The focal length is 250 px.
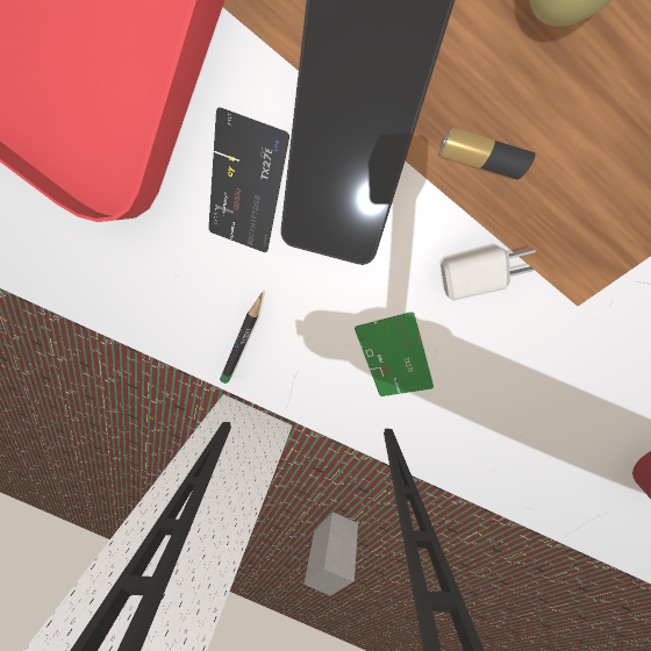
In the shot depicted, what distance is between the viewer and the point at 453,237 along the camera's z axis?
7.12 inches

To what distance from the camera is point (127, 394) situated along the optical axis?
1530 millimetres

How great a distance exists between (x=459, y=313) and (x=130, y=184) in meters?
0.290

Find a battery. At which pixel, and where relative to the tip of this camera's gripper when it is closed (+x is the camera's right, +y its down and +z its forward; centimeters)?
[486,154], offset (10.3, -15.2, 1.7)

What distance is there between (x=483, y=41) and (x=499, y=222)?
9.7cm

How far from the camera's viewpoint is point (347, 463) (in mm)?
1428

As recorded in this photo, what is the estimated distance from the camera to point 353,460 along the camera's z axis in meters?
1.407

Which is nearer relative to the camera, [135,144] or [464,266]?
[464,266]

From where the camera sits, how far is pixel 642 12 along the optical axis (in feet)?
0.396

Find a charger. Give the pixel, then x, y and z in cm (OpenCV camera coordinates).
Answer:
(480, 272), at (10.4, -3.6, 16.8)

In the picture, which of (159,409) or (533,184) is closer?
(533,184)

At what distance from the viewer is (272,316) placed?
0.242m

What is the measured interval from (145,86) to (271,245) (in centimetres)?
13.0

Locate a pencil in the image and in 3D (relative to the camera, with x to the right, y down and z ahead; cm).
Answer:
(241, 341), at (-8.5, 1.6, 25.1)

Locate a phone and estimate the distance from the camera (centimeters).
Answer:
(356, 119), 15.4 centimeters

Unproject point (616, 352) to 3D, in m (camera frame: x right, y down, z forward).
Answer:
(0.229, 0.021, 0.196)

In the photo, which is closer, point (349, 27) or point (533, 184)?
point (349, 27)

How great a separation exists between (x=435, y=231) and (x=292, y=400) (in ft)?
0.733

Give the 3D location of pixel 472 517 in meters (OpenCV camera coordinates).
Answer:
(0.847, 1.108, 1.439)

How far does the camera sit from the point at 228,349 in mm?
273

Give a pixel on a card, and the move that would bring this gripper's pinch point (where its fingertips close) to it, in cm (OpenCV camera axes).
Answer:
(395, 355), offset (7.5, -2.5, 10.7)

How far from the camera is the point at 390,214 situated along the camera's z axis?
18.2 centimetres
